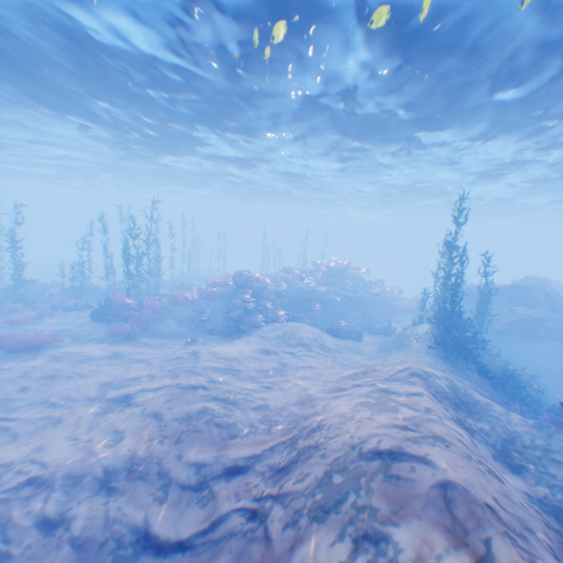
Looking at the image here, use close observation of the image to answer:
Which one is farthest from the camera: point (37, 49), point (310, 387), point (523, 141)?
point (523, 141)

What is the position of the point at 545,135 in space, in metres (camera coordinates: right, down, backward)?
(14.26, -7.85, -15.19)

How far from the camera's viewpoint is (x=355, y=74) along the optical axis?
11.0 m

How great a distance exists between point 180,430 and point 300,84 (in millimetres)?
13534

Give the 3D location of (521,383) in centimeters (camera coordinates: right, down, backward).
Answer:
(1120, 475, -1316)

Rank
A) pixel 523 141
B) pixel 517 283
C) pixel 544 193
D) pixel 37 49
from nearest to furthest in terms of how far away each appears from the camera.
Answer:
pixel 37 49 < pixel 523 141 < pixel 517 283 < pixel 544 193

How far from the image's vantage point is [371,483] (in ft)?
12.1

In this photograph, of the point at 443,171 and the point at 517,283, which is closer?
the point at 517,283

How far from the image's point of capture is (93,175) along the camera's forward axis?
36812 millimetres

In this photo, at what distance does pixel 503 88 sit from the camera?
11227mm

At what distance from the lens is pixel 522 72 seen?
1019cm

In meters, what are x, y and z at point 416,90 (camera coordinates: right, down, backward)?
(5.66, -8.02, -11.80)

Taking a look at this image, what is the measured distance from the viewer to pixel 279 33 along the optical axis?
6.80 metres

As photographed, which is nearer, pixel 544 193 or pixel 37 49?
pixel 37 49

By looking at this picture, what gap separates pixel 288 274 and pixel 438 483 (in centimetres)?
2268

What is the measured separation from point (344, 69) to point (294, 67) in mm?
1922

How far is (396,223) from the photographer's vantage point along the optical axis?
7025 centimetres

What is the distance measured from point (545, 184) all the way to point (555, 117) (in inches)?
612

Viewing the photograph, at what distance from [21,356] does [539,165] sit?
33.0m

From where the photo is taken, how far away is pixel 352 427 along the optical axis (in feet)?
16.1

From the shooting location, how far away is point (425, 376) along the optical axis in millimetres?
8016

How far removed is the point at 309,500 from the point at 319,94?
47.7 feet

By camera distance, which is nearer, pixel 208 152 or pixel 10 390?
pixel 10 390
